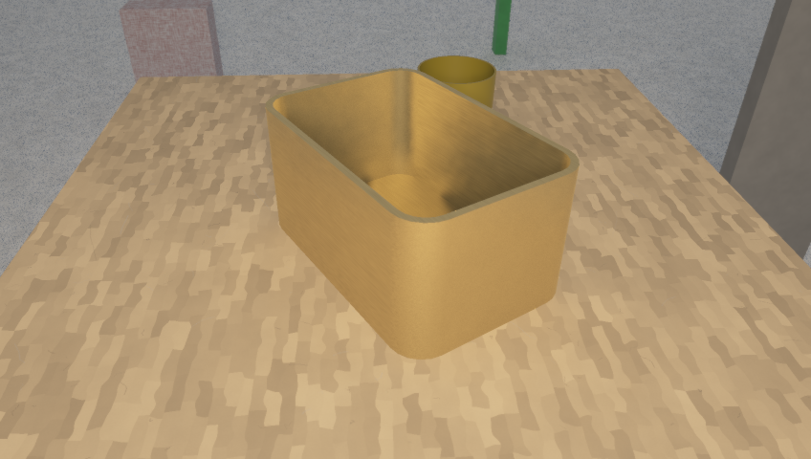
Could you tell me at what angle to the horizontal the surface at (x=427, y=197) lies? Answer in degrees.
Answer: 0 degrees.
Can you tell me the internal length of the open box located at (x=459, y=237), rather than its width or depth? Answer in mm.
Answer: 220 millimeters.
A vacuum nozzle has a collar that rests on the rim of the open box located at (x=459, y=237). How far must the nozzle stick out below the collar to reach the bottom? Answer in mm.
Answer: 109 millimeters.
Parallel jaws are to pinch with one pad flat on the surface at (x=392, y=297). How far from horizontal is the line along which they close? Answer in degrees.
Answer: 0 degrees.
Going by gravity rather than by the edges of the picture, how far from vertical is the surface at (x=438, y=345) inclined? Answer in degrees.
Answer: 0 degrees.
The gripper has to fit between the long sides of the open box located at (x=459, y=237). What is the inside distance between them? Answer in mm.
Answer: 142 millimeters.
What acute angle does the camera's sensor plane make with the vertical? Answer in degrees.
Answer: 34 degrees.
